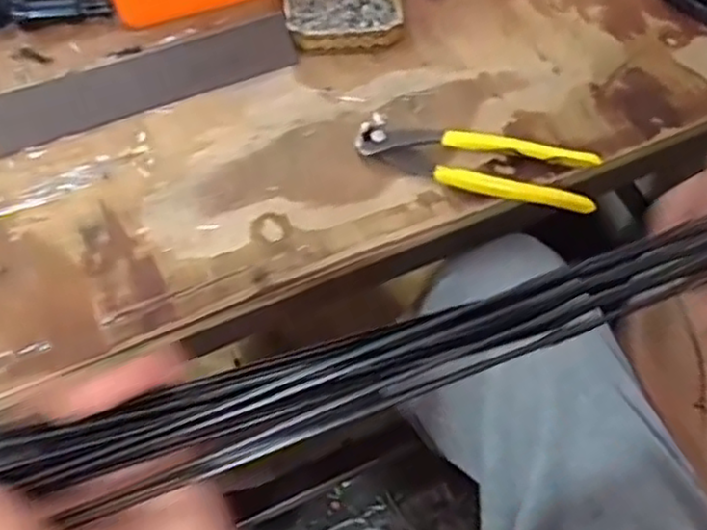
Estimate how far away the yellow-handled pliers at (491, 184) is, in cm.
49.0
